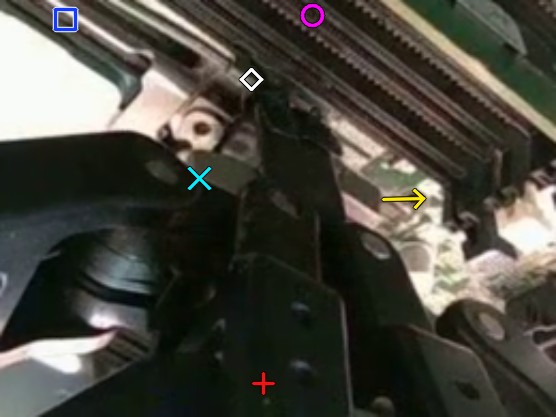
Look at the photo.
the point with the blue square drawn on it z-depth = 0.14 metres.
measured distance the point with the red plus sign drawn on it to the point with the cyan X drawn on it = 0.05 metres.
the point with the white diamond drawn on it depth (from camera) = 0.15 metres.
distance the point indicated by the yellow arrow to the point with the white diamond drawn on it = 0.04 metres.
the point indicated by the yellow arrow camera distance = 0.17 metres.
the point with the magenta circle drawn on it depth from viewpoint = 0.14 metres.
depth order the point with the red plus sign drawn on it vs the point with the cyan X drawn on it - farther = The point with the cyan X drawn on it.
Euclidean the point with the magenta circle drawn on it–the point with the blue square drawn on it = 0.04 metres.
